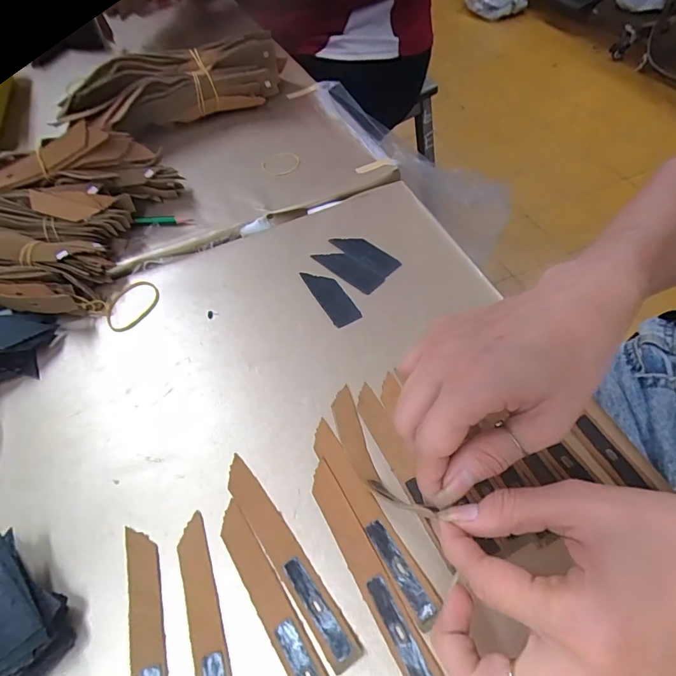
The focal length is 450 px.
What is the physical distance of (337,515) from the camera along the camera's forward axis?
0.26 metres

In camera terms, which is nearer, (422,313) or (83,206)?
(422,313)

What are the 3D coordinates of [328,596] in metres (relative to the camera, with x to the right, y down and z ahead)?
(-0.005, 0.136, 0.236)

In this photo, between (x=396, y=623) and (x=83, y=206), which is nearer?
(x=396, y=623)

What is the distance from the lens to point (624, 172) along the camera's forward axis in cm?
153.6

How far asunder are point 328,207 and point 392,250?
8.9 cm

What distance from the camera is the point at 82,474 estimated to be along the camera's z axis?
0.939ft

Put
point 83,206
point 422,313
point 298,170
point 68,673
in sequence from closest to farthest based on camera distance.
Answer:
point 68,673 < point 422,313 < point 83,206 < point 298,170

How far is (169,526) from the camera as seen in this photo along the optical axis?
0.867 ft

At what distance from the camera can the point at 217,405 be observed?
12.28 inches

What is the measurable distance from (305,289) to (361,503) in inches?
6.95

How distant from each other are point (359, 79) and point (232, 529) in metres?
0.78

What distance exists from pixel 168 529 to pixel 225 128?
441 mm

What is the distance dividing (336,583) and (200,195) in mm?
364

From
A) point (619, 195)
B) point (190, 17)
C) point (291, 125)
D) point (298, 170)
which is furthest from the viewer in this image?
point (619, 195)

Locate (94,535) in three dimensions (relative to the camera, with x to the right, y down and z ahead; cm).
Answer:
(-14.4, 11.6, 26.5)

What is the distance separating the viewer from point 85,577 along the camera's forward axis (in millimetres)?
252

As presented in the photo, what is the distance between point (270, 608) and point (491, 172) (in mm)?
1619

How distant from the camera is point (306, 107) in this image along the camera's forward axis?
0.54m

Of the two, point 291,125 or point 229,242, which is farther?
point 291,125

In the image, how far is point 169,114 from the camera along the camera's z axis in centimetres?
50.9

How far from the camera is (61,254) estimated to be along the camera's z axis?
359 mm

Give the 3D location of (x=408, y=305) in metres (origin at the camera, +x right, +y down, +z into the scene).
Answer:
(0.056, -0.025, 0.353)
